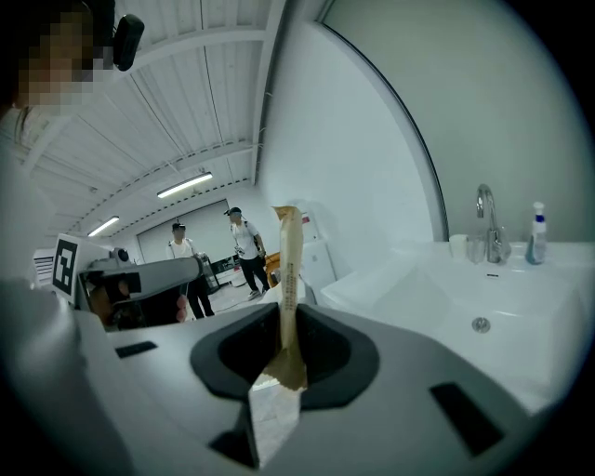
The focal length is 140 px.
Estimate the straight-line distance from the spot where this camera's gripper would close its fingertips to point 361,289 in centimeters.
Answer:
46.7

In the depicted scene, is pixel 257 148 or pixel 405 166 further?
pixel 257 148

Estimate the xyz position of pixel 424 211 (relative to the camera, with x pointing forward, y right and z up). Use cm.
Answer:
(47.5, 56.5, 11.3)

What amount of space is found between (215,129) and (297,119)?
58.79 inches

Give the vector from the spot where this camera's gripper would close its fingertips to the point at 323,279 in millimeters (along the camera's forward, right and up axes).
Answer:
(1290, 319, -376)

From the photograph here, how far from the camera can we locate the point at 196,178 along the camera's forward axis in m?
2.177

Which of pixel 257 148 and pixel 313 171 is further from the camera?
pixel 257 148

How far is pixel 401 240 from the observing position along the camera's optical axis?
638 millimetres

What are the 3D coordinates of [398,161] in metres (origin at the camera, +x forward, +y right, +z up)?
(0.506, 0.475, 0.346)

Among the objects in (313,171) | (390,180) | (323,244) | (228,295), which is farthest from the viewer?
(228,295)

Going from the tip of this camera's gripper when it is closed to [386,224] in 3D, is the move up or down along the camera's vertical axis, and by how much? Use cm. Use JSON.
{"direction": "up", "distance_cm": 12.7}

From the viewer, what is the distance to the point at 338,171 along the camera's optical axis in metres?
0.918

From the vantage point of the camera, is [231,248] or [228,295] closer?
[228,295]

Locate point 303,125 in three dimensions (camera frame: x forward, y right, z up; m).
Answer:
(1.053, 0.088, 1.000)

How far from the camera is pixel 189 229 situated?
3451 millimetres

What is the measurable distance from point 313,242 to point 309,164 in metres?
0.765

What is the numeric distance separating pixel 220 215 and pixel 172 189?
5.766 ft

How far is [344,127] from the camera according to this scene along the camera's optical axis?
2.300 ft

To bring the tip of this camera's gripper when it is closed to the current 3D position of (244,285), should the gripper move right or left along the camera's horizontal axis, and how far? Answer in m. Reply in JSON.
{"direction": "left", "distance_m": 1.240}

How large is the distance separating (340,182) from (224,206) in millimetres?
3722

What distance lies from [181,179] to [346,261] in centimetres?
356.9

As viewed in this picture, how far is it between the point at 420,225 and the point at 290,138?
4.801ft

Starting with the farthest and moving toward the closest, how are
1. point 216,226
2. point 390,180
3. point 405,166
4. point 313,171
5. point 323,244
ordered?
point 216,226
point 323,244
point 313,171
point 390,180
point 405,166

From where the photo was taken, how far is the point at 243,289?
3221 mm

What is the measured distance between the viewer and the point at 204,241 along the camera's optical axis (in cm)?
356.6

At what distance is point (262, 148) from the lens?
2409mm

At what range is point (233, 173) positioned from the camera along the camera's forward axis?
3384 millimetres
